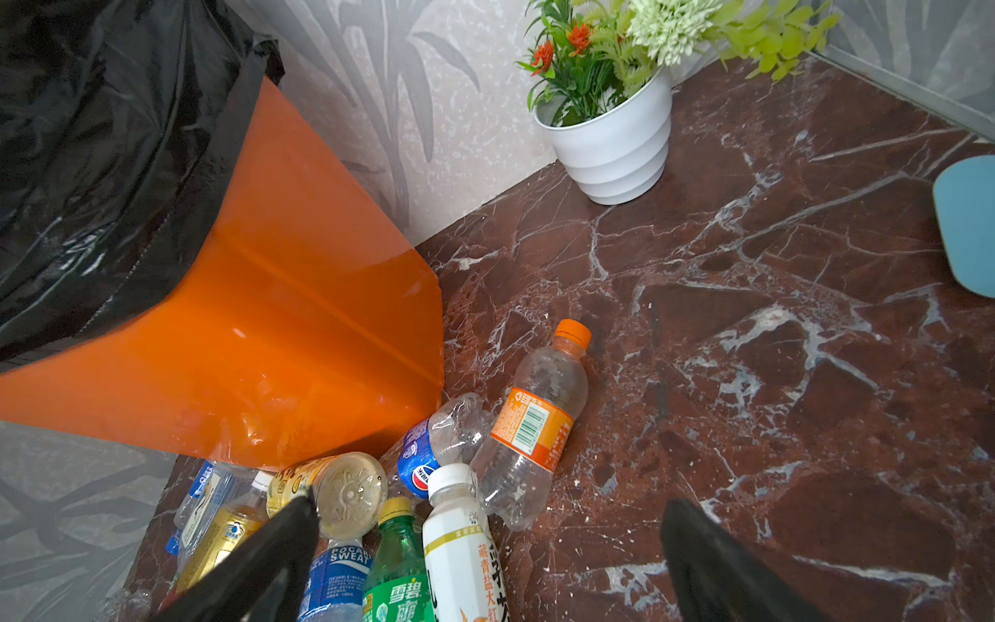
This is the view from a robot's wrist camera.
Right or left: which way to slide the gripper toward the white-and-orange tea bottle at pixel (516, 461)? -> right
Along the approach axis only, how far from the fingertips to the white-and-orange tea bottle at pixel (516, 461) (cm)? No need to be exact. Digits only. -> 12
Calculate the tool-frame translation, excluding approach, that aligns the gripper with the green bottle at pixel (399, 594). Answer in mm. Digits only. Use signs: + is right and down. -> [-60, 197]
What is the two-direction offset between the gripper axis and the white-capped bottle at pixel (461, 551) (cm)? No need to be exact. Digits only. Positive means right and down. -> [-1, 16]
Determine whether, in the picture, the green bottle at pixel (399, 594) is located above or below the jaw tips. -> below
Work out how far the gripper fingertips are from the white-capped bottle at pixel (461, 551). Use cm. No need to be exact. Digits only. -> 19
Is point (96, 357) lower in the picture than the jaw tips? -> no
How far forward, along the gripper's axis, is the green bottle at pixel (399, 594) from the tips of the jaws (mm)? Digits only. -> 79
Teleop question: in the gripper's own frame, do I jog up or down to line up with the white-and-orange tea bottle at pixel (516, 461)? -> down
